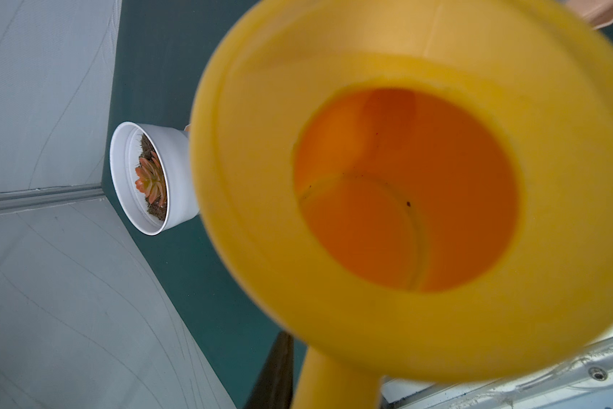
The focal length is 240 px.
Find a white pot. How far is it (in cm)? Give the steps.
Pixel: (168, 138)
Edge pixels: (145, 124), (160, 231)
Size in pixels = sqrt((160 - 145)^2 + (231 - 124)^2) = 108 px
True size ≈ 13.2 cm
Distance from the camera = focal length * true size / size in pixels = 240 * 13.2 / 108 = 29.3 cm
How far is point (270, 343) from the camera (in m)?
0.41
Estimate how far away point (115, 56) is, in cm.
50.0
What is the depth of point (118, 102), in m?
0.53
